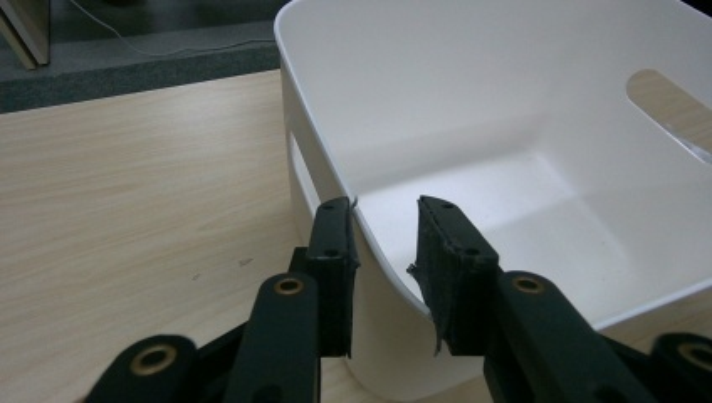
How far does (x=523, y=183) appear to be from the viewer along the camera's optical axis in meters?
0.307

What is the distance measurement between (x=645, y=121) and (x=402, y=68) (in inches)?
6.97

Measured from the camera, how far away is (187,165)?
0.969ft

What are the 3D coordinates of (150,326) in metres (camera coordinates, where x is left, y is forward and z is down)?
(0.125, 0.219, 0.076)

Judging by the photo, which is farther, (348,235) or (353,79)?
(353,79)

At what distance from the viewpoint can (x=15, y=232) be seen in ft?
0.800

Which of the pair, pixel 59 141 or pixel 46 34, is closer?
pixel 59 141

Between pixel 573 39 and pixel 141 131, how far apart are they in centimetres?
35.7

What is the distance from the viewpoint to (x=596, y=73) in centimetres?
27.7

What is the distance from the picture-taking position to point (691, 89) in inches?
9.33

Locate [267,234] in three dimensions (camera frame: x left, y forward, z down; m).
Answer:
(0.065, 0.267, 0.024)

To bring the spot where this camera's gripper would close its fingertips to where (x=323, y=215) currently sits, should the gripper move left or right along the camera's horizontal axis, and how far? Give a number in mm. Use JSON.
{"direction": "left", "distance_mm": 18}

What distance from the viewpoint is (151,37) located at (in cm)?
144.4

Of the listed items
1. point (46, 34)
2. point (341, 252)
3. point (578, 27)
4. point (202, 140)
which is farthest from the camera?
point (46, 34)

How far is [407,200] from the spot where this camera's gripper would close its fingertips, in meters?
0.175

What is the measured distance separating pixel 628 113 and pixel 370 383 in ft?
0.855

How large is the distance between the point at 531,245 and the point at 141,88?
4.587ft

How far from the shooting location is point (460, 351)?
7.9 centimetres

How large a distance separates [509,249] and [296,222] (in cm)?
15.9

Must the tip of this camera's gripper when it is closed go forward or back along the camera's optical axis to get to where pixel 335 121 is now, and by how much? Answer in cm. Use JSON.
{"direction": "forward", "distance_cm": 14.2}

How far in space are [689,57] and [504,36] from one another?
0.114m

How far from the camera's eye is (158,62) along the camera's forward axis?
1.360 meters

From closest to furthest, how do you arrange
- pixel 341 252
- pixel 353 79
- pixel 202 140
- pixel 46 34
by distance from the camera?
pixel 341 252
pixel 353 79
pixel 202 140
pixel 46 34

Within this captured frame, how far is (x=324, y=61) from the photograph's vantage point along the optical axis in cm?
22.0

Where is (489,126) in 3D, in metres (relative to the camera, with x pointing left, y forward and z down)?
(-0.113, 0.310, -0.064)

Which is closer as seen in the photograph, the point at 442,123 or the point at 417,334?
the point at 417,334

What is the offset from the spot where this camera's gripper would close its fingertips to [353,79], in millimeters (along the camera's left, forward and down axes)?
(11, 126, -88)
